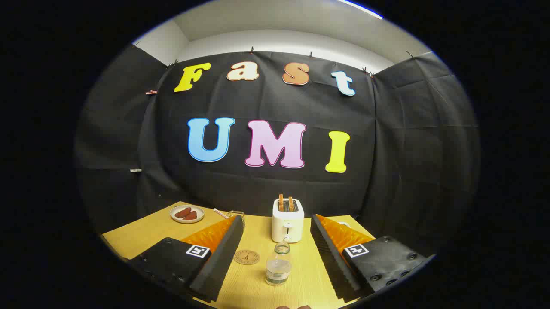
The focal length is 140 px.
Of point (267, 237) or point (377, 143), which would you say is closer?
point (267, 237)

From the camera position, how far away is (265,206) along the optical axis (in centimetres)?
80.8

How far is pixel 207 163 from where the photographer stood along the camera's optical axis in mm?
793

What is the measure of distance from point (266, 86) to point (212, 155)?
61.2 centimetres

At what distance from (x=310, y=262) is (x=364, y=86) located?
53.11 inches

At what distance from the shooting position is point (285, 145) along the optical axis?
81.2 cm

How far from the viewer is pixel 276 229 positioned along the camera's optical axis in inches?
17.88

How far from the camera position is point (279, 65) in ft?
2.670

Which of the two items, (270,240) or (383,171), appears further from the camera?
(383,171)

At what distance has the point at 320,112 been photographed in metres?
0.834

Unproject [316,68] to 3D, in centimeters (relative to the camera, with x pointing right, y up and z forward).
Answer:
(28.6, 80.0, 82.8)

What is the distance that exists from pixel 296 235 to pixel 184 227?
20.57 inches

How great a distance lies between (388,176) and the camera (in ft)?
2.530

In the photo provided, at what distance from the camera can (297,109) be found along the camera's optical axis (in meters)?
0.823

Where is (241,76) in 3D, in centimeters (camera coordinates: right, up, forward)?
(-26.1, 68.6, 80.7)

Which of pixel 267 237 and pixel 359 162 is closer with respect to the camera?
pixel 267 237

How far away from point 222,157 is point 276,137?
0.350m

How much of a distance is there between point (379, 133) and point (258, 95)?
916 mm

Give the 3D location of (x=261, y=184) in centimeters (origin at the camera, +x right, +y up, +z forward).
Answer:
(-9.9, -16.1, 80.4)

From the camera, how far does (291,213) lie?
0.471 m

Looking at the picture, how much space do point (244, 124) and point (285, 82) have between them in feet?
1.458
